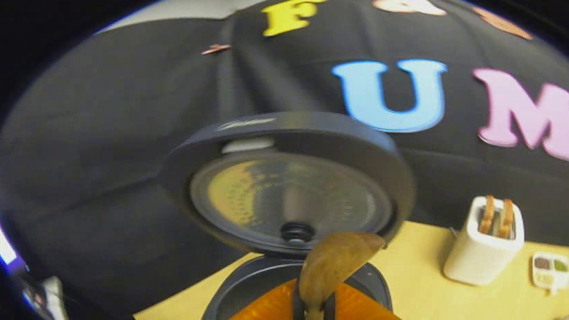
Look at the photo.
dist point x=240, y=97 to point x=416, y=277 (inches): 33
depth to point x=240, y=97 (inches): 29
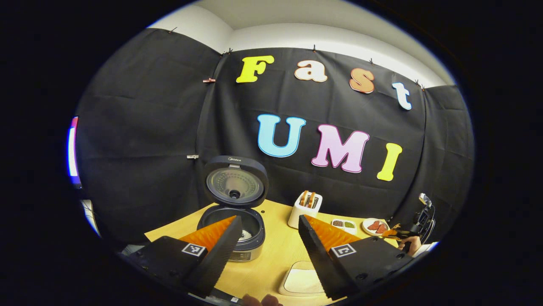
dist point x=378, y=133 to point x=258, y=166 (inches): 33
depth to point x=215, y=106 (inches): 40
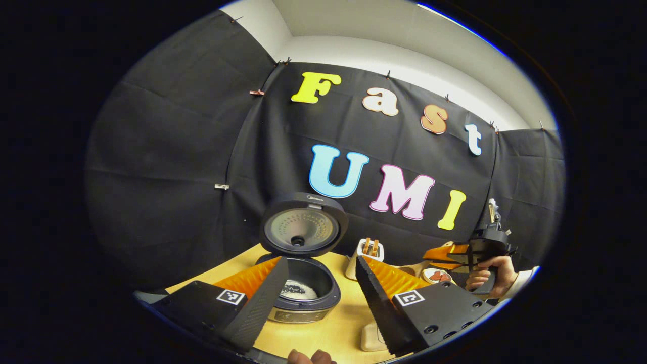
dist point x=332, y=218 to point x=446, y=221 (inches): 36
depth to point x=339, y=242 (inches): 37
